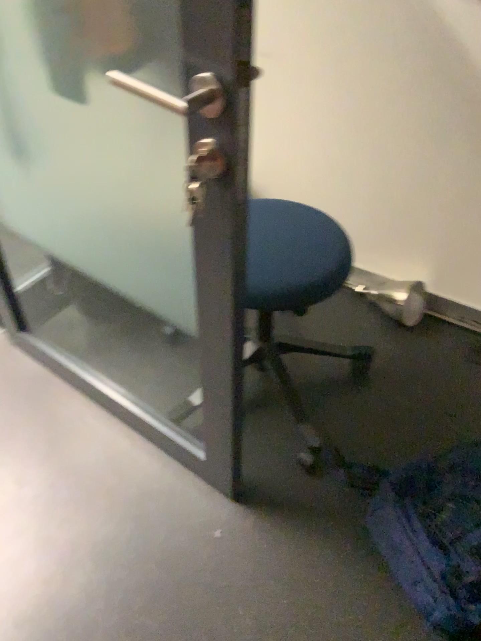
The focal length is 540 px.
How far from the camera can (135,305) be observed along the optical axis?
184cm

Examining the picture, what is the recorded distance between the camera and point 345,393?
163 centimetres

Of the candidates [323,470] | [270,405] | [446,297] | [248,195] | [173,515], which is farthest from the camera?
[446,297]

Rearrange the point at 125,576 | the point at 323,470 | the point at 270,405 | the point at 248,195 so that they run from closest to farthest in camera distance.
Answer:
the point at 248,195, the point at 125,576, the point at 323,470, the point at 270,405

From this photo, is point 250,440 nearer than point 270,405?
Yes

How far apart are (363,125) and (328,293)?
705mm

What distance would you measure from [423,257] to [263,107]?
74cm

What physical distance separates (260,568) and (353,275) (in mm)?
1100

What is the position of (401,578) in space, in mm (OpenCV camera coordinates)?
(352, 578, 1170)

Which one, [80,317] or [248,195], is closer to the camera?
[248,195]

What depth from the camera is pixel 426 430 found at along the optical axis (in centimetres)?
153

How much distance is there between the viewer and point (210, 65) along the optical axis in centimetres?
74

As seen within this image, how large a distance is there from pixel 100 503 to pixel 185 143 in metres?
0.97

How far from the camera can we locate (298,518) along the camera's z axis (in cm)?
134

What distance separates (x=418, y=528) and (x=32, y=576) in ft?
2.87

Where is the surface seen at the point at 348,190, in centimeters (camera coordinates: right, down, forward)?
(37, -42, 181)

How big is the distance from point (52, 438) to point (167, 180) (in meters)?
0.93

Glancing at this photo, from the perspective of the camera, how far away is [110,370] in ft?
5.48

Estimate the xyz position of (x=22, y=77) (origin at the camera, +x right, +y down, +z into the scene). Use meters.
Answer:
(-0.43, -0.47, 1.06)

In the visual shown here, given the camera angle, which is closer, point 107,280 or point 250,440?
point 107,280

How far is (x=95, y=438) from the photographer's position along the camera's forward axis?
1.50 m

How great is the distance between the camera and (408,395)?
1.62 m

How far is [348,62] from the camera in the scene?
1563 millimetres
